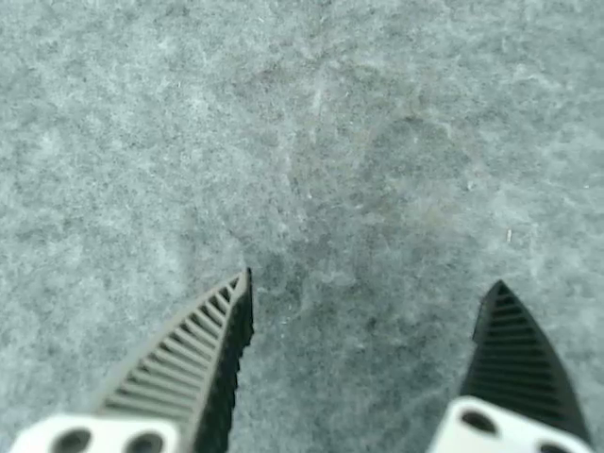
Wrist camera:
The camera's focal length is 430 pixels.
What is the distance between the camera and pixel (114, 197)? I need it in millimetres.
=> 139 mm.
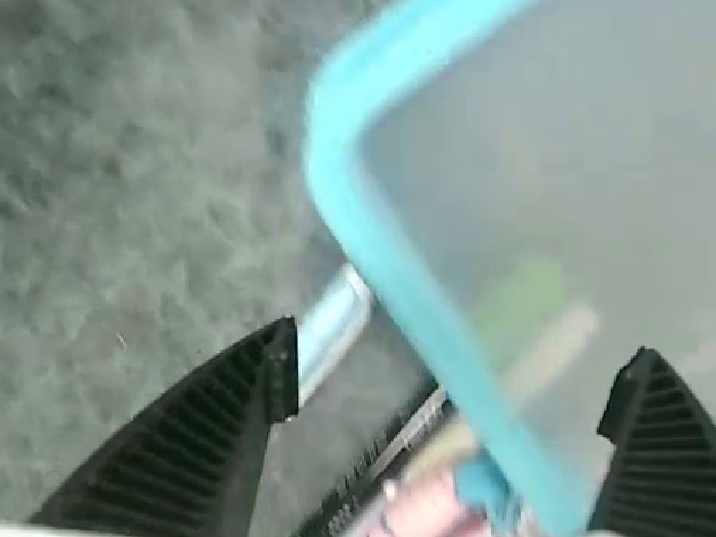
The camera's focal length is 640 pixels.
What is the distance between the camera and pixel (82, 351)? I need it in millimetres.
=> 186 mm.
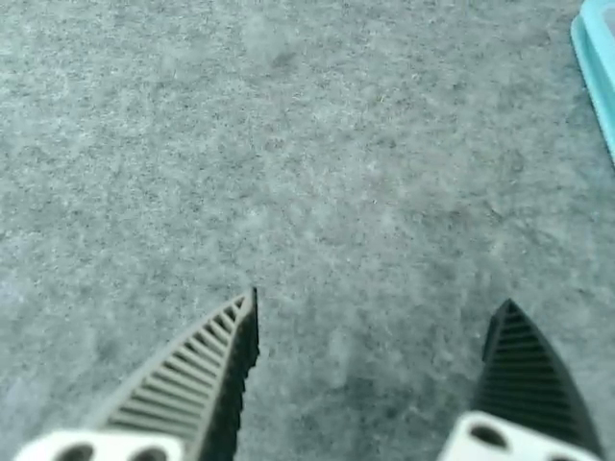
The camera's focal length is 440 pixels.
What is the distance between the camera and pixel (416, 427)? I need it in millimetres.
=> 146 mm.
